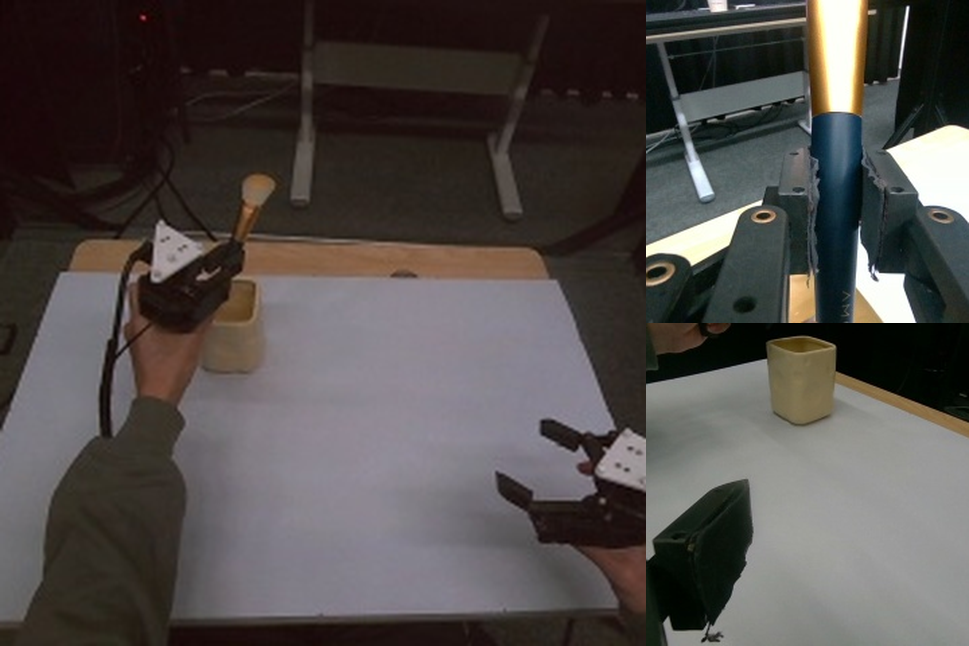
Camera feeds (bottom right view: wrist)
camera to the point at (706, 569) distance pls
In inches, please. In camera coordinates, the point at (706, 569) has a depth of 2.8in.
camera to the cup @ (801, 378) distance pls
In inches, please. In camera coordinates, the cup @ (801, 378) has a depth of 16.1in.
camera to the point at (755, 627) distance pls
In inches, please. In camera coordinates, the point at (755, 627) has a depth of 8.7in.
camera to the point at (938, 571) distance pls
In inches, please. In camera coordinates, the point at (938, 571) has a depth of 9.9in.
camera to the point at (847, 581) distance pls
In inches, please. In camera coordinates, the point at (847, 581) has a depth of 9.8in.
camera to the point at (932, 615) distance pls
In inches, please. In camera coordinates, the point at (932, 615) has a depth of 8.7in.
